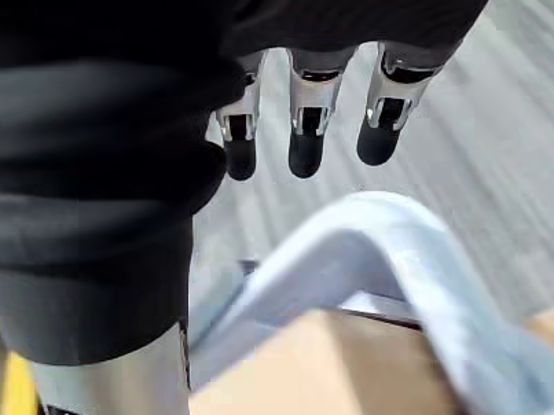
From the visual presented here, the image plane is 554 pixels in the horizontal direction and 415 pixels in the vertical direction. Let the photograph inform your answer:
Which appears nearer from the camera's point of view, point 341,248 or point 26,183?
point 26,183

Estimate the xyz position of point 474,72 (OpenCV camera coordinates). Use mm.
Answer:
(343, -232, 805)

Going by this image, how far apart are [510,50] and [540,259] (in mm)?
364

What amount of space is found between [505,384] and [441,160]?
69.2 centimetres

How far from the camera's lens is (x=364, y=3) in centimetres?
6.8

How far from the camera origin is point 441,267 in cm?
18.3

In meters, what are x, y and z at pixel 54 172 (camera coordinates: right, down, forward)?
(-0.024, -0.004, 0.045)

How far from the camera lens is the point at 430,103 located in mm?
849

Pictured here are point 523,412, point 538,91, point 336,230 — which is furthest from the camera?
point 538,91

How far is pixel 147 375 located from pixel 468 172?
2.529ft

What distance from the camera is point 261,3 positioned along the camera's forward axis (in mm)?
58

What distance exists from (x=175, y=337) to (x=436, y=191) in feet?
2.545

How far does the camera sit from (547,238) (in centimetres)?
62.6

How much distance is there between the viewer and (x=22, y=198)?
0.046m

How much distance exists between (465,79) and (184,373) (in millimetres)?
859

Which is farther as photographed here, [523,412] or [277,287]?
[277,287]

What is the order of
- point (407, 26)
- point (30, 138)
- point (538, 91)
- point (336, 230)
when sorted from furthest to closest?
point (538, 91), point (336, 230), point (407, 26), point (30, 138)

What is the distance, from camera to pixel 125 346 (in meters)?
0.057

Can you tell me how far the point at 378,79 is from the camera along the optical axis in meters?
0.130

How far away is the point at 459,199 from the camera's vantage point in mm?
743

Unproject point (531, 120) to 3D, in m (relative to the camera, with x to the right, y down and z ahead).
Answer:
(0.389, -0.130, 0.704)

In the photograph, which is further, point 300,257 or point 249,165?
point 300,257

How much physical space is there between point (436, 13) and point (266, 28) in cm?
2.8
